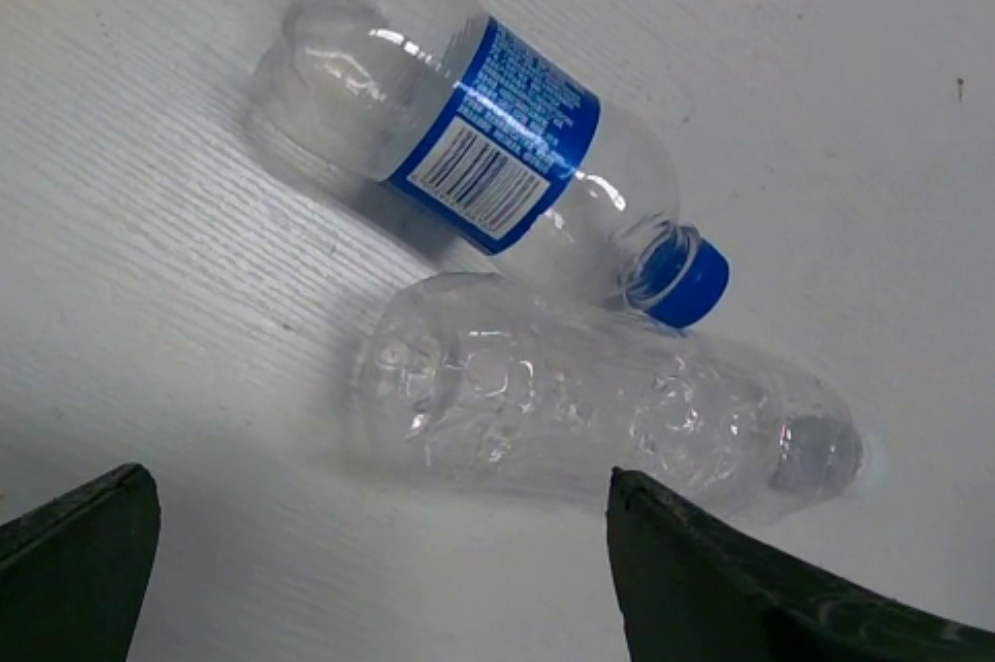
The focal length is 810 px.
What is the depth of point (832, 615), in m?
0.08
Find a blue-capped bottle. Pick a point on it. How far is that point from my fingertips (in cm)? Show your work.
Where the fingertips would meet: pixel (378, 486), depth ≈ 14.9 cm
Blue-capped bottle: pixel (393, 79), depth ≈ 21.7 cm
Ahead = object depth - fingertip depth = 21.7 - 14.9 = 6.8 cm
Right of the fingertips ≈ 0.1 cm
Down from the fingertips ≈ -10.2 cm
Straight-line distance = sqrt(ahead^2 + right^2 + down^2) = sqrt(6.8^2 + 0.1^2 + (-10.2)^2) = 12.3 cm
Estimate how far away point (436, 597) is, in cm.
28.6
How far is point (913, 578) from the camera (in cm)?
35.6
